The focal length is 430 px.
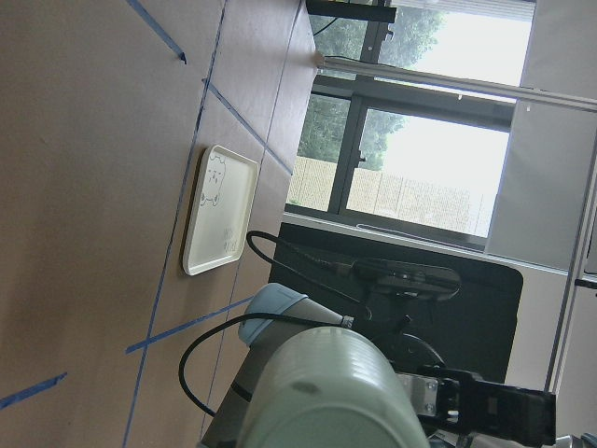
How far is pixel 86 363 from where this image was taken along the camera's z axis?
0.494 meters

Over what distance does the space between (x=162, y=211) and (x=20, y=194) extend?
0.819 ft

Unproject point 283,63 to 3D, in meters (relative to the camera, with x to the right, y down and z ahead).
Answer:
(-0.038, -0.394, 1.047)

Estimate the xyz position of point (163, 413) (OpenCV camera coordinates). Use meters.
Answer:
(-0.238, 0.328, 0.762)

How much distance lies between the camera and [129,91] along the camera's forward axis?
46.8 centimetres

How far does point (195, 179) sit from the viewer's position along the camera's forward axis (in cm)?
68.7

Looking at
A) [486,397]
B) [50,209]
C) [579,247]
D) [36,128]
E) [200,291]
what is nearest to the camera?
[486,397]

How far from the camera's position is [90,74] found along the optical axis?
1.326 feet

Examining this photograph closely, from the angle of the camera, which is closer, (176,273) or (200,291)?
(176,273)

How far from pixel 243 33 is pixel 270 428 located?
74.1 centimetres

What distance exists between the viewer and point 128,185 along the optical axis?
504 millimetres

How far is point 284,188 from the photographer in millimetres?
1367

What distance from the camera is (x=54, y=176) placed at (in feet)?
1.266

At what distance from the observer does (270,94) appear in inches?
39.18

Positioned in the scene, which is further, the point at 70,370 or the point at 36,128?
the point at 70,370

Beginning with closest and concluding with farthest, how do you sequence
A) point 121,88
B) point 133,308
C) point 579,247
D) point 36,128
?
point 36,128 < point 121,88 < point 133,308 < point 579,247

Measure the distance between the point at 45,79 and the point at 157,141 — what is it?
0.196 m

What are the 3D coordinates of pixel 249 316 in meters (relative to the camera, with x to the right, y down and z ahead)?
(-0.058, 0.107, 0.513)

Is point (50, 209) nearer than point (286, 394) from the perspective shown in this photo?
No

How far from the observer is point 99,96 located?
42.2 cm

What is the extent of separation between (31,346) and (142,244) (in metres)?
0.191

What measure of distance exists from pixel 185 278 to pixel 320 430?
0.631 metres

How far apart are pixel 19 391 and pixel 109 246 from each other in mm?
166
